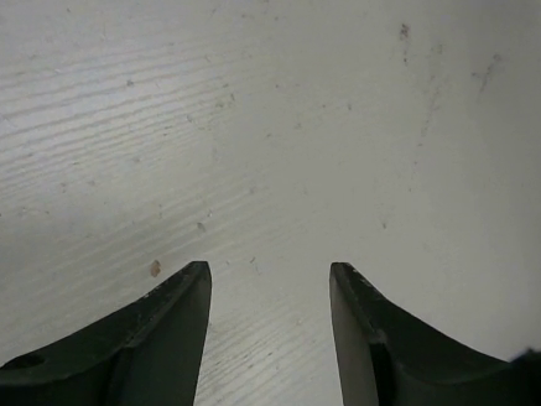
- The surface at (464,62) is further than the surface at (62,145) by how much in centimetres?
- 14.6 centimeters
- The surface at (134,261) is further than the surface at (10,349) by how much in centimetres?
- 2.6 centimeters
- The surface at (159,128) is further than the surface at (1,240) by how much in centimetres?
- 3.5 centimeters
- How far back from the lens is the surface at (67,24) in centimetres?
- 17.2 centimeters
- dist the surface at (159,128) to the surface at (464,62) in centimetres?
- 22.0 centimeters
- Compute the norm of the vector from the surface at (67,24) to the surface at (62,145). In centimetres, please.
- 4.4 centimeters
